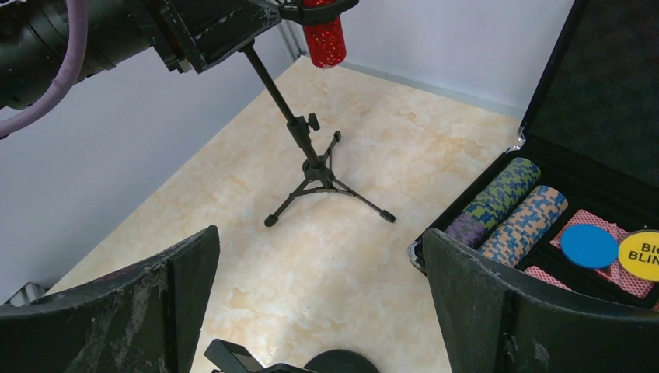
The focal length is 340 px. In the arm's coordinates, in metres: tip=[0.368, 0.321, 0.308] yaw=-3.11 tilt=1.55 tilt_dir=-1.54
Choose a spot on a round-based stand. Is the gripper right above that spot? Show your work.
Round-based stand: at (344, 357)
Where the gripper would land: (399, 367)
Gap right in the image ~ -0.060 m
Gap up in the image ~ 0.013 m
Image right, in the arm's axes = (cos(yaw), sin(yaw)) = (cos(-3.11), sin(-3.11)) = (-1.000, -0.032)
Image up, in the arm's axes = (-sin(yaw), cos(yaw)) = (0.032, -1.000)
Move = gap right * image right + gap up * image up = -0.060 * (-1.000, -0.032) + 0.013 * (0.032, -1.000) = (0.060, -0.011) m
New position = tip + move = (0.368, 0.321) + (0.060, -0.011) = (0.428, 0.310) m
Length of the move = sqrt(0.060**2 + (-0.011)**2) = 0.061 m
Lined up (within 0.02 m)? 0.061 >= 0.02, so no
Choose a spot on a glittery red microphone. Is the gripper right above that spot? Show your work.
Glittery red microphone: at (323, 35)
Where the gripper would land: (399, 367)
Gap right in the image ~ -0.008 m
Gap up in the image ~ 0.229 m
Image right, in the arm's axes = (cos(yaw), sin(yaw)) = (cos(-3.11), sin(-3.11)) = (-1.000, -0.032)
Image up, in the arm's axes = (-sin(yaw), cos(yaw)) = (0.032, -1.000)
Move = gap right * image right + gap up * image up = -0.008 * (-1.000, -0.032) + 0.229 * (0.032, -1.000) = (0.015, -0.229) m
New position = tip + move = (0.368, 0.321) + (0.015, -0.229) = (0.383, 0.092) m
Length of the move = sqrt(0.015**2 + (-0.229)**2) = 0.229 m
Lined up (within 0.02 m)? 0.229 >= 0.02, so no
